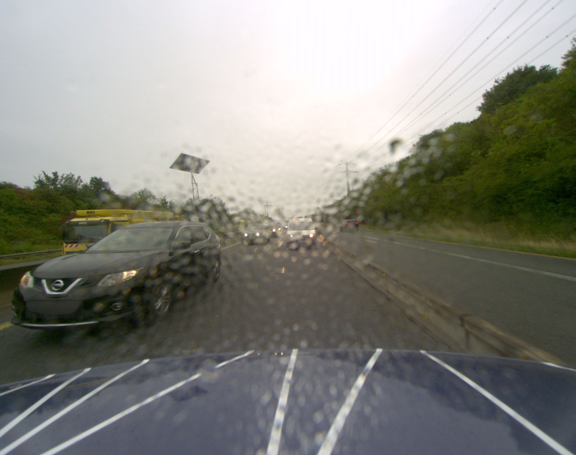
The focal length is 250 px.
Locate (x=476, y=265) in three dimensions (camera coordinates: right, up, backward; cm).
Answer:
(624, -127, -801)

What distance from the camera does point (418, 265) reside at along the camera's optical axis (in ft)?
27.6

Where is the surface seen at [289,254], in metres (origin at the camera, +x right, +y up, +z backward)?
(0.09, -1.39, -12.57)

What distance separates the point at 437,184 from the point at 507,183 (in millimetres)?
11803

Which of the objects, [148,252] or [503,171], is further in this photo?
[503,171]

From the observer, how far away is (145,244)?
5776 mm

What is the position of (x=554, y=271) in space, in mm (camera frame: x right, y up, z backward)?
(7584, -1235, -6828)

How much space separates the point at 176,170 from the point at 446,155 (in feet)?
78.5

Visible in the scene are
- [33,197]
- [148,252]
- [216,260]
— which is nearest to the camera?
[148,252]

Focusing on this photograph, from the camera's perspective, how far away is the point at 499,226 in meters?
14.5

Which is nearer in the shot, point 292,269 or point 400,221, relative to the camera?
point 292,269

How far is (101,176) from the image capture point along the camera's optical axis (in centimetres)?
4634

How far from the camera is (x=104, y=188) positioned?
47038 mm

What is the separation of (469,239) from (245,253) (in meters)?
12.9

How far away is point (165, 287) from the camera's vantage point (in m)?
4.45

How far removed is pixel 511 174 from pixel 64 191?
2084 inches

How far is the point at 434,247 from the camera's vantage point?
1333 centimetres

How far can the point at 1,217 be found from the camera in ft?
90.6

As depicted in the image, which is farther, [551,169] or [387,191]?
[387,191]

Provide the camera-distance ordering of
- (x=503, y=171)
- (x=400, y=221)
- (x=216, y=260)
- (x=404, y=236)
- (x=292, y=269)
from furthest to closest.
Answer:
(x=400, y=221) → (x=404, y=236) → (x=503, y=171) → (x=292, y=269) → (x=216, y=260)

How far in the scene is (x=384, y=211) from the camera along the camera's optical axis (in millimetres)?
34826

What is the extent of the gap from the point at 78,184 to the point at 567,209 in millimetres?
54919

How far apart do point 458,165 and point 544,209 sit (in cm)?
1166
